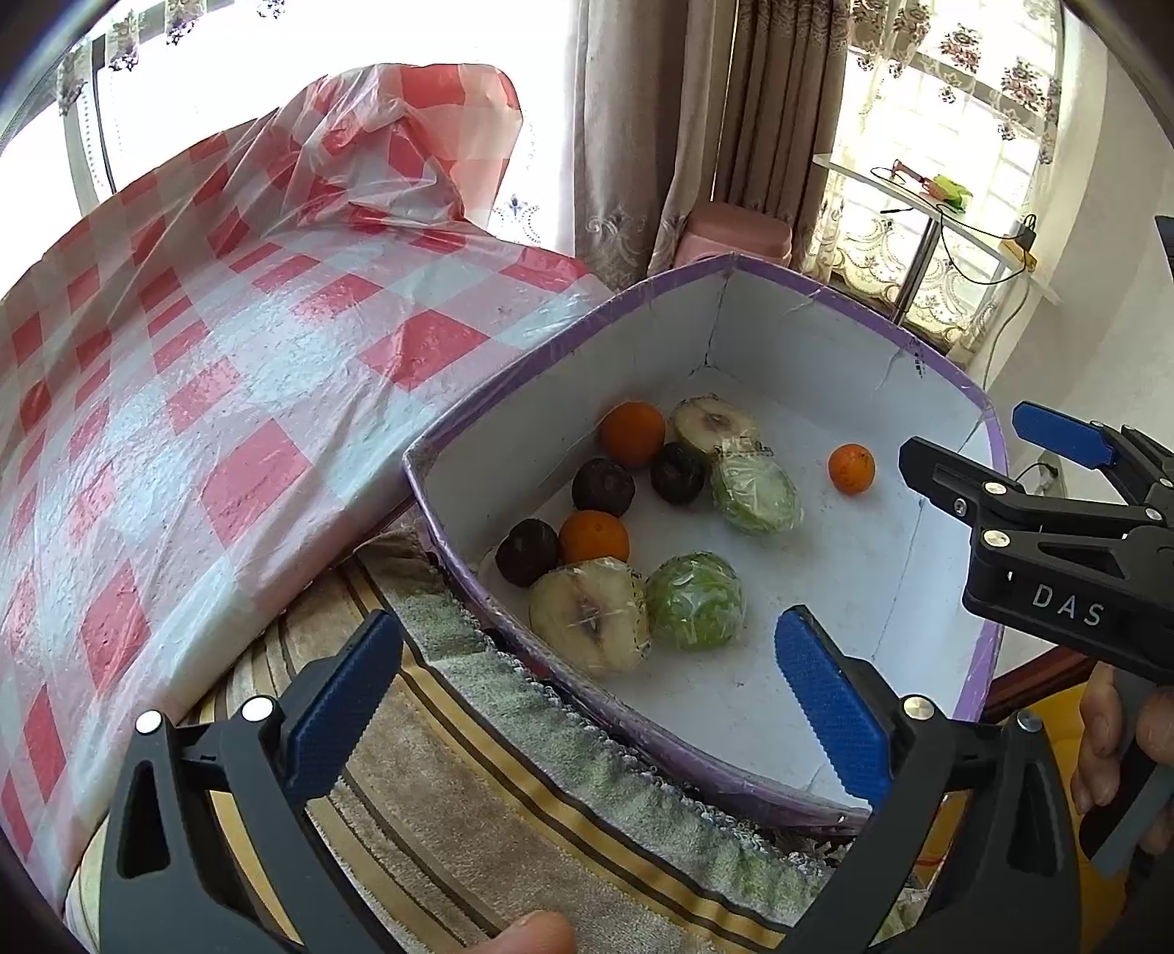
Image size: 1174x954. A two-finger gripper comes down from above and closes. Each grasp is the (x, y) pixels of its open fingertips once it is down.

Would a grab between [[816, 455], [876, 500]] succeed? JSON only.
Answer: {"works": true}

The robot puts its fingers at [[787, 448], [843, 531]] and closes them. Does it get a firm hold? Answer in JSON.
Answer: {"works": false, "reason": "misses"}

